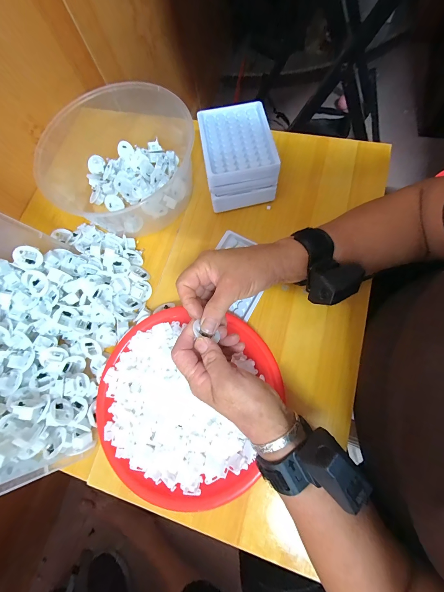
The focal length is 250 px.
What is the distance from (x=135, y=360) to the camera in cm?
33.6

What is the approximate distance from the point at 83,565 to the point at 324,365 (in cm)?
86.4

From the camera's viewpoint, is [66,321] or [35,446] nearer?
[35,446]

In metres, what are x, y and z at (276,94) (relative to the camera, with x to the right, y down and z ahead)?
(0.252, -0.930, 1.178)

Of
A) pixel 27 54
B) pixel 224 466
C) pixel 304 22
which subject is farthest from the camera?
pixel 304 22

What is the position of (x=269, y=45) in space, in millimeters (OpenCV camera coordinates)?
(190, -997, 1015)

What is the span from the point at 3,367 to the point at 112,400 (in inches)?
5.56

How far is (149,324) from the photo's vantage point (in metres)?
0.343

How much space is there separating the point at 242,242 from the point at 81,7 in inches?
21.39

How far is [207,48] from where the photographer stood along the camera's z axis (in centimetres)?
101.5

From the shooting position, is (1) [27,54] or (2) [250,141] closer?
(2) [250,141]

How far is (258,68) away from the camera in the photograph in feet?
3.534

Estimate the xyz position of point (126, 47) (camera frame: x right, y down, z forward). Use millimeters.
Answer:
(-219, -568, 582)

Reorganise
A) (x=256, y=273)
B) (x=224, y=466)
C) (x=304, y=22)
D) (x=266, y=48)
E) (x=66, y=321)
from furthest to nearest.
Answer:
(x=266, y=48) > (x=304, y=22) > (x=66, y=321) > (x=224, y=466) > (x=256, y=273)

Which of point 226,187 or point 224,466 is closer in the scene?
point 224,466

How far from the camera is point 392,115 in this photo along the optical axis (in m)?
1.074

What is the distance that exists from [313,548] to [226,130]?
0.495 meters

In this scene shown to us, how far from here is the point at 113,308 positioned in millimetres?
364

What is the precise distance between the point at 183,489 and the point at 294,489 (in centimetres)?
13.7

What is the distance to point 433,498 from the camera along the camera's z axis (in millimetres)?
187

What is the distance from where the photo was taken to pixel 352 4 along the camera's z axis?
0.758m

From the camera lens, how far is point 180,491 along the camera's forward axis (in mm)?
293

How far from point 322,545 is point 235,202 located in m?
0.407
